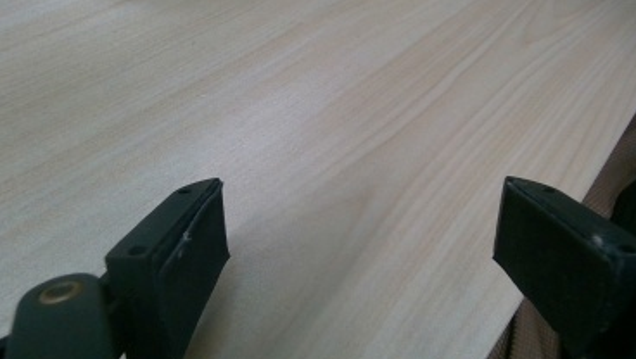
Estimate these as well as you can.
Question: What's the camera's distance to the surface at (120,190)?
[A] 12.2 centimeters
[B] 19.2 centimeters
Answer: A

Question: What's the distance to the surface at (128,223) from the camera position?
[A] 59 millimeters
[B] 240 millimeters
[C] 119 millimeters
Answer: C

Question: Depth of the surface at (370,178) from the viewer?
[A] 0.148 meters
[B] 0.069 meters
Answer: A

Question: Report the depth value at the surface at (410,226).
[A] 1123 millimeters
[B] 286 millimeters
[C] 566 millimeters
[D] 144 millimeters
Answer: D

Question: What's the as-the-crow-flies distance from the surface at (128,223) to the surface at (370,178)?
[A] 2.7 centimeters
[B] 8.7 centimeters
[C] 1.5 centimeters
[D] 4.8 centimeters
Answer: B

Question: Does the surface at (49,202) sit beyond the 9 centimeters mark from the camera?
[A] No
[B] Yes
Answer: B

